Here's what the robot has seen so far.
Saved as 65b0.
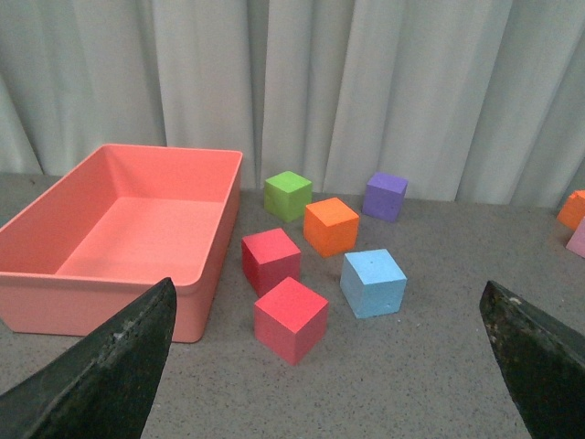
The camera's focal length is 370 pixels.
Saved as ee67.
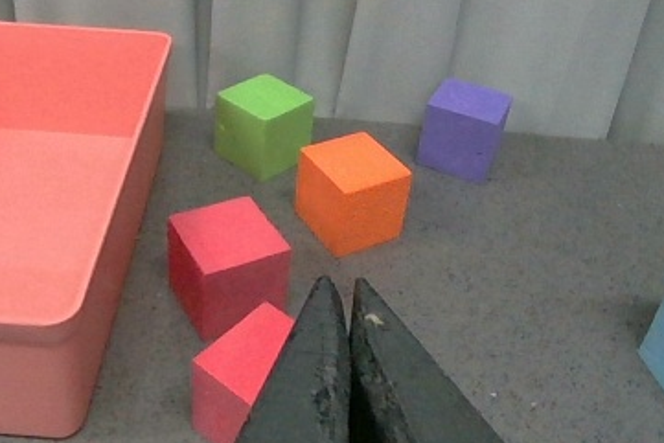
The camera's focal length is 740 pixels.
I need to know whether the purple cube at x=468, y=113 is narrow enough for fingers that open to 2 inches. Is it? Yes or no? No.
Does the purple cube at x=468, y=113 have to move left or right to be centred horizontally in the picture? Left.
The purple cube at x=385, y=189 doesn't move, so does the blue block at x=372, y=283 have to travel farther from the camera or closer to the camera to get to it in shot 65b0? Farther.
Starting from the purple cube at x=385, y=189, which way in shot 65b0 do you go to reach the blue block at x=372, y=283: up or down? Down.
